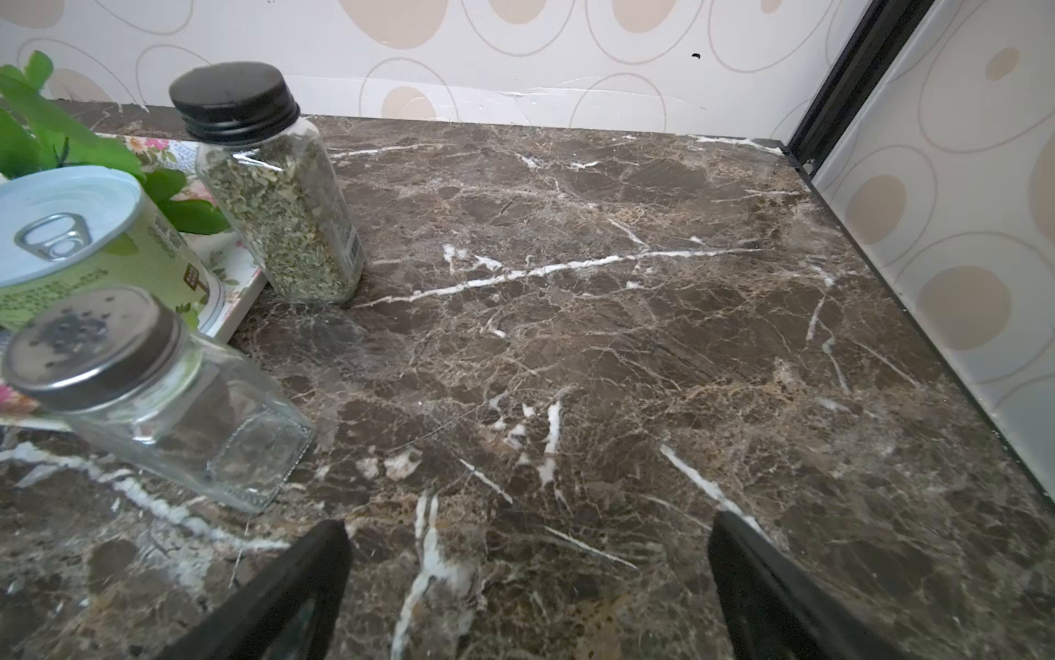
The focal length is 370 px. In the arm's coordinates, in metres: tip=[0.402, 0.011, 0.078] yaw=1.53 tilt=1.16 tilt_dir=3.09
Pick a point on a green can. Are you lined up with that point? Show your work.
Green can: pixel (133, 248)
Spot straight below the gripper: (516, 578)
Error right in the picture ≈ -0.171 m
Error up in the picture ≈ 0.107 m
Picture right, in the arm's axes = (cos(yaw), sin(yaw)) = (cos(1.53), sin(1.53)) = (0.041, 0.999)
Picture up, in the arm's axes = (-sin(yaw), cos(yaw)) = (-0.999, 0.041)
Move = error right × picture right + error up × picture up = -0.171 × (0.041, 0.999) + 0.107 × (-0.999, 0.041) = (-0.114, -0.166) m
New position = tip + move = (0.402, 0.011) + (-0.114, -0.166) = (0.288, -0.155) m
Length of the move = √((-0.114)² + (-0.166)²) = 0.201 m
Lined up (within 0.02 m)? 0.201 ≥ 0.02, so no
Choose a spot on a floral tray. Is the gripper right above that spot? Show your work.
Floral tray: pixel (228, 259)
Spot straight below the gripper: (516, 578)
Error right in the picture ≈ -0.184 m
Error up in the picture ≈ 0.159 m
Picture right, in the arm's axes = (cos(yaw), sin(yaw)) = (cos(1.53), sin(1.53)) = (0.041, 0.999)
Picture up, in the arm's axes = (-sin(yaw), cos(yaw)) = (-0.999, 0.041)
Move = error right × picture right + error up × picture up = -0.184 × (0.041, 0.999) + 0.159 × (-0.999, 0.041) = (-0.166, -0.177) m
New position = tip + move = (0.402, 0.011) + (-0.166, -0.177) = (0.236, -0.166) m
Length of the move = √((-0.166)² + (-0.177)²) = 0.243 m
Lined up (within 0.02 m)? 0.243 ≥ 0.02, so no
